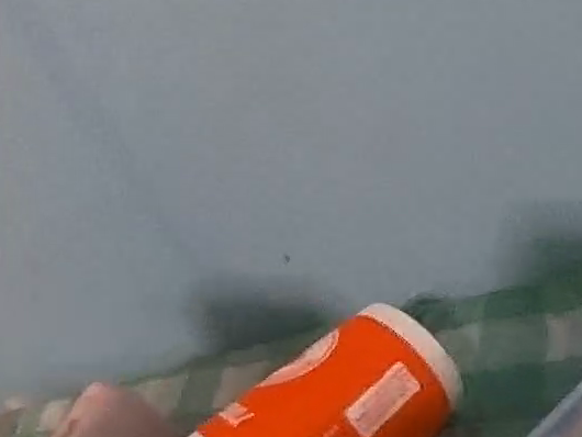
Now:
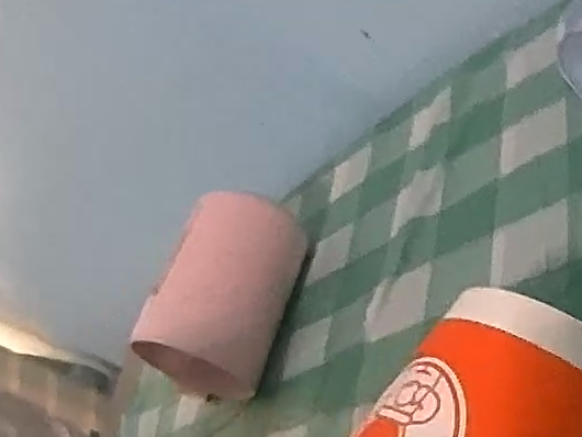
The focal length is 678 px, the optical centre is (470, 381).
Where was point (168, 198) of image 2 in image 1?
[52, 322]
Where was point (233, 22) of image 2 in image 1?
[161, 202]
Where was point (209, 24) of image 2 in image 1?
[136, 195]
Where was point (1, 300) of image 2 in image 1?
out of view
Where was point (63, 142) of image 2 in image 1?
out of view
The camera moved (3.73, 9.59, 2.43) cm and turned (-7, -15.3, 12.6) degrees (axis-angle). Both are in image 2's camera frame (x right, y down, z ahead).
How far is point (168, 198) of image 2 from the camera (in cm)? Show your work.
In image 1: (52, 322)
Lens distortion: too large to triangulate
Estimated depth ≈ 47.0 cm
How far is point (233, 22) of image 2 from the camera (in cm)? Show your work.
In image 1: (161, 202)
Lens distortion: too large to triangulate
Estimated depth ≈ 33.2 cm
